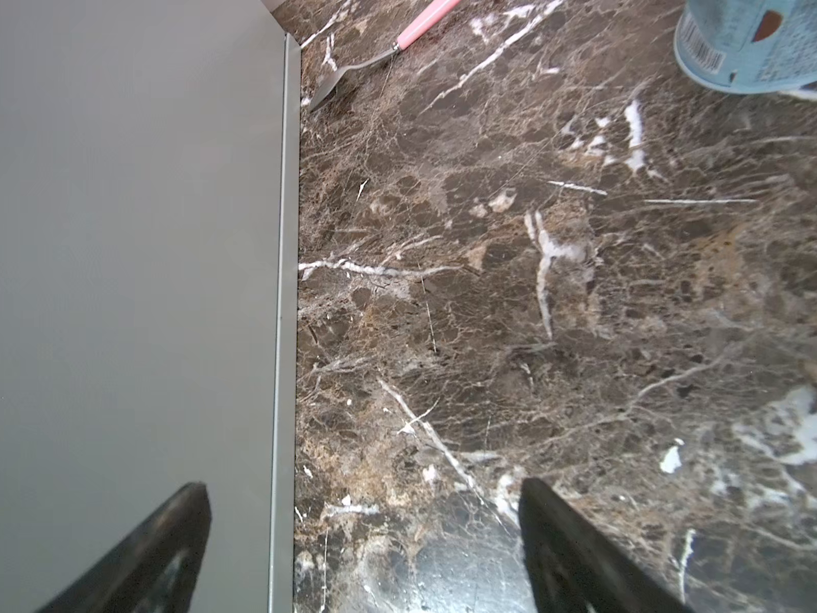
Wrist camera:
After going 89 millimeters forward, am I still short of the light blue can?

Yes

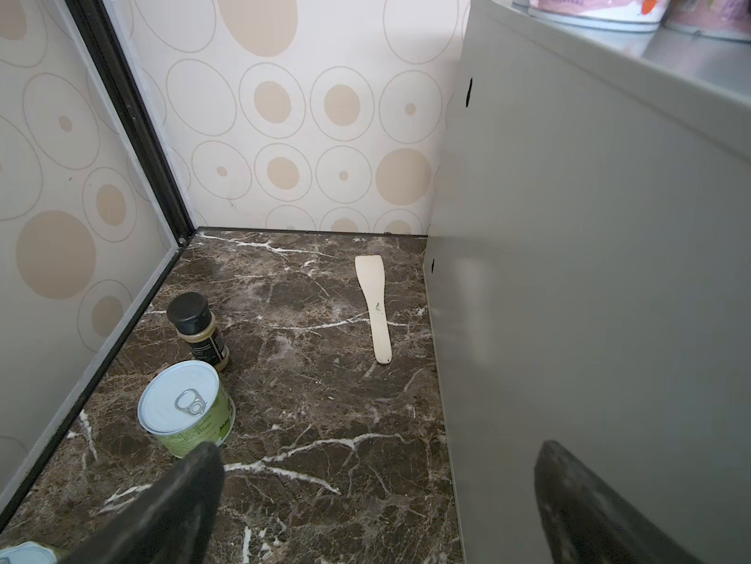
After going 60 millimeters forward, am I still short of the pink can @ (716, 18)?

Yes

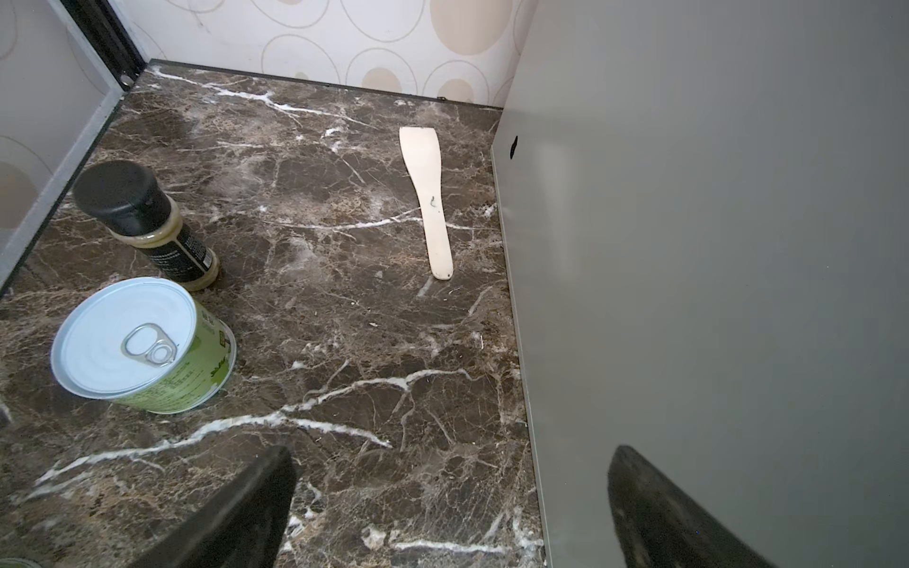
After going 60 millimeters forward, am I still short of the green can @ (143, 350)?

Yes

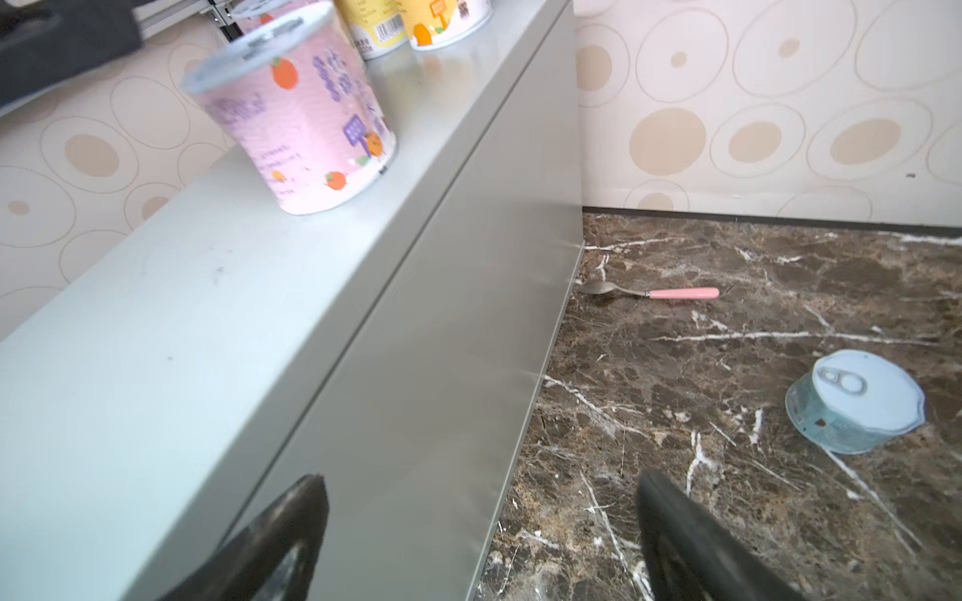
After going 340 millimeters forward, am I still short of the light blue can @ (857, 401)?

No

